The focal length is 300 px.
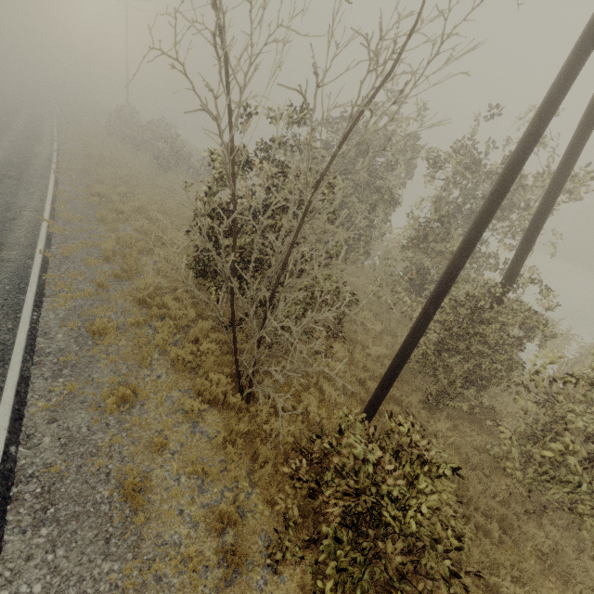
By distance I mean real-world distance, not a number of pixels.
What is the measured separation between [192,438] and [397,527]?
4.05m

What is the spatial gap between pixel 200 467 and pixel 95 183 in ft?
63.2

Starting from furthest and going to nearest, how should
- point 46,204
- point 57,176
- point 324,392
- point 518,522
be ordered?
point 57,176
point 46,204
point 324,392
point 518,522

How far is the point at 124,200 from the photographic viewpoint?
16078mm

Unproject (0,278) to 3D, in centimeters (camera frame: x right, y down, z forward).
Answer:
(-827, -50, 828)

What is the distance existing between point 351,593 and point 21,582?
4401 mm

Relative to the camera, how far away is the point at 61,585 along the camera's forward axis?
3814 mm

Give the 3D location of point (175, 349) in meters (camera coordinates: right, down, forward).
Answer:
(-2.80, 1.21, 6.86)

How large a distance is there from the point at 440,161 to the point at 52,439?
11403 millimetres

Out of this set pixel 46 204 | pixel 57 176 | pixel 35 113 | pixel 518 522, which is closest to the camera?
pixel 518 522

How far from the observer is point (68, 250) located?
1062 cm

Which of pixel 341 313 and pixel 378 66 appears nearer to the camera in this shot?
pixel 378 66

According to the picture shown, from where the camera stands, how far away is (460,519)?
4059mm

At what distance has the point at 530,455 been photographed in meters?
6.05

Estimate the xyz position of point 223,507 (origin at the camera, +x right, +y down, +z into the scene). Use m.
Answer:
(-1.17, 3.33, 4.71)

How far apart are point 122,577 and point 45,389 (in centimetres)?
390

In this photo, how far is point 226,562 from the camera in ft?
14.2

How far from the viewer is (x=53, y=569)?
3.92m

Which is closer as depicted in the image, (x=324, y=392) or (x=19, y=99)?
(x=324, y=392)

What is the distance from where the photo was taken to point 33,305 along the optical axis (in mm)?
7785

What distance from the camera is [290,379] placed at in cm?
738

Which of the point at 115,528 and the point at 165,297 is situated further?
the point at 165,297
